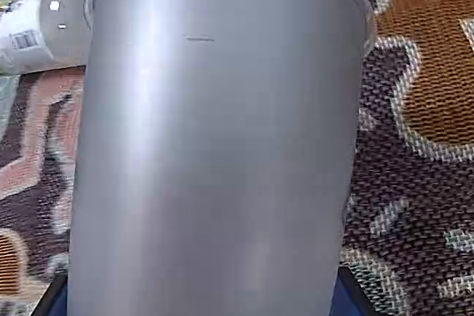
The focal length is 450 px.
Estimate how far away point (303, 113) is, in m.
0.091
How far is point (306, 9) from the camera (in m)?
0.092
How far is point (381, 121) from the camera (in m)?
0.170
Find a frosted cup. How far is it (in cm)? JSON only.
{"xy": [218, 132], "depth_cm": 8.7}
